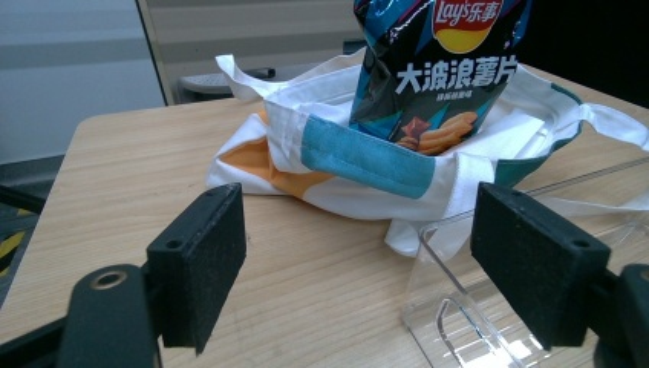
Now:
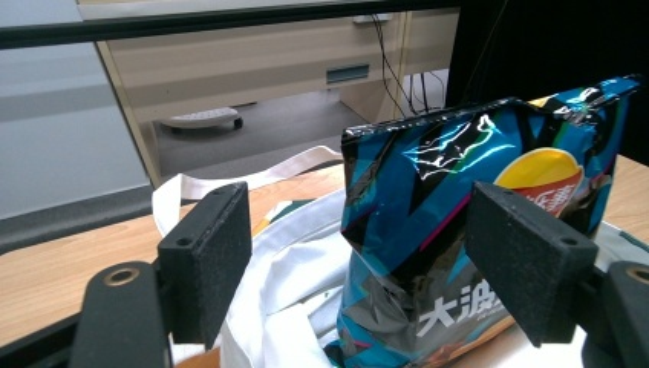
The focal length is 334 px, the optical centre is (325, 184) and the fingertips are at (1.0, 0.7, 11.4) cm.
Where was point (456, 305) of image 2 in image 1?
[421, 75]
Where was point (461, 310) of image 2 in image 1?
[424, 80]
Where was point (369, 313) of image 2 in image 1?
[367, 98]
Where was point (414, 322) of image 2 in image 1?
[393, 74]
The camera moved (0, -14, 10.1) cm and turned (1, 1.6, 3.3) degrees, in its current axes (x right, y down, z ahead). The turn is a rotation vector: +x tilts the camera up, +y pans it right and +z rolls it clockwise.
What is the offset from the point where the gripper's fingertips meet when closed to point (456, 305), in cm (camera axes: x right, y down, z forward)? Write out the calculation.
In image 1: (421, 75)
Lens distortion: small
Without the rotation = (421, 75) rotated by (-1, -1.6, -3.3) degrees = (404, 77)
Shift in y = 77 − 305 = -228 px
Pixels from centre = 77 − 184 = -107 px
Depth = (focal length × move down − pixels from centre × move ahead) / shift = (334 × (-14) − (-107) × 10.1) / (-228) = (-4676 − (-1080.7)) / (-228) = -3595.3 / (-228) = 15.8 cm
Right of the camera = (x − centre x) × depth / focal length = (456 − 325) × 15.8 / 334 = 6.2 cm
Down from the camera = (y − centre y) × depth / focal length = (305 − 184) × 15.8 / 334 = 5.7 cm
From the fingertips = (right, down, depth) − fingertips = (6.2, 5.7, 15.8) − (1.0, 0.7, 11.4) = (5.2, 5.0, 4.4) cm
Between the fingers? no
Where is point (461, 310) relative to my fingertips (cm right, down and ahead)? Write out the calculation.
In image 1: (424, 80)
Lens distortion: small
Without the rotation = (424, 80) rotated by (-1, -1.6, -3.3) degrees = (408, 82)
Shift in y = 82 − 310 = -228 px
Pixels from centre = 82 − 184 = -102 px
Depth = (focal length × move down − pixels from centre × move ahead) / shift = (334 × (-14) − (-102) × 10.1) / (-228) = (-4676 − (-1030.2)) / (-228) = -3645.8 / (-228) = 16.0 cm
Right of the camera = (x − centre x) × depth / focal length = (461 − 325) × 16.0 / 334 = 6.5 cm
Down from the camera = (y − centre y) × depth / focal length = (310 − 184) × 16.0 / 334 = 6.0 cm
From the fingertips = (right, down, depth) − fingertips = (6.5, 6.0, 16.0) − (1.0, 0.7, 11.4) = (5.5, 5.3, 4.6) cm
Between the fingers? no
